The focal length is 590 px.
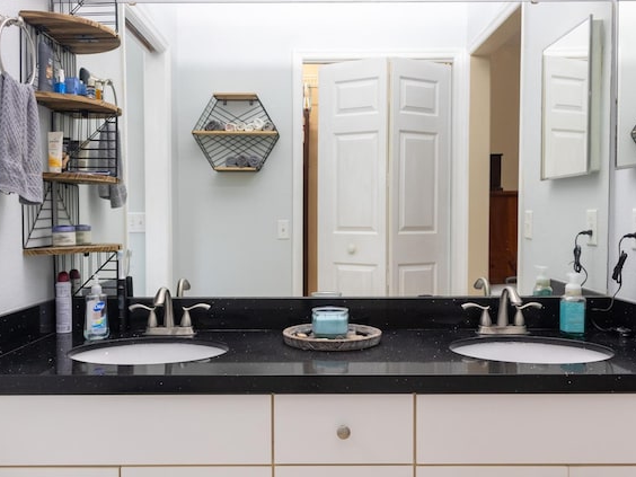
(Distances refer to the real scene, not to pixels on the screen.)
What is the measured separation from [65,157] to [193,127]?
0.39m

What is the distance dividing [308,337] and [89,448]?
23.3 inches

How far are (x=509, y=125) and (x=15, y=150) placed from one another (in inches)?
55.4

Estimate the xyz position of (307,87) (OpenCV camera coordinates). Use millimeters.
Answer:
(-33, -475, 1858)

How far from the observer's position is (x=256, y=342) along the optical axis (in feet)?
5.43

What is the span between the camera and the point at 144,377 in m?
1.30

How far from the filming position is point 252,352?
1521 mm

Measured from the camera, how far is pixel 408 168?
1.85 m

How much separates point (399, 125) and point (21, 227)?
1.13 metres

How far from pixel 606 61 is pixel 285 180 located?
108cm

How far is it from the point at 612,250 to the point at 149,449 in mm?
1462

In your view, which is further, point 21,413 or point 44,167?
point 44,167

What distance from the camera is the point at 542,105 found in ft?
6.12

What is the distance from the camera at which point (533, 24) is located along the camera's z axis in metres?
1.85

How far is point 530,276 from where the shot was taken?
1876 mm

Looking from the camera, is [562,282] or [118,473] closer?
[118,473]

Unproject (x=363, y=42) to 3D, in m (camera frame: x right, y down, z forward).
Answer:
(0.14, -0.62, 1.85)

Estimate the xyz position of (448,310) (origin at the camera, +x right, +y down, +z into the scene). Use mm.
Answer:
(410, 227, 1849)

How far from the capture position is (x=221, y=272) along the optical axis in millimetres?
1877

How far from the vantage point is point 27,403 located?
51.6 inches

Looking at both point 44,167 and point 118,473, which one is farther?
point 44,167
